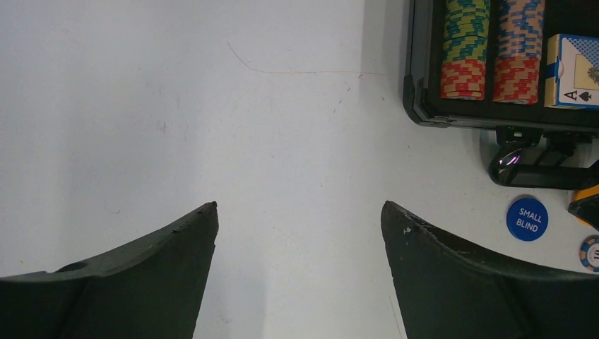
The horizontal offset in the image from the tool tip to the blue SMALL BLIND button is 10.1 in to the right.
For the fingertips to be even with the blue SMALL BLIND button, the arm must advance 3.7 in.
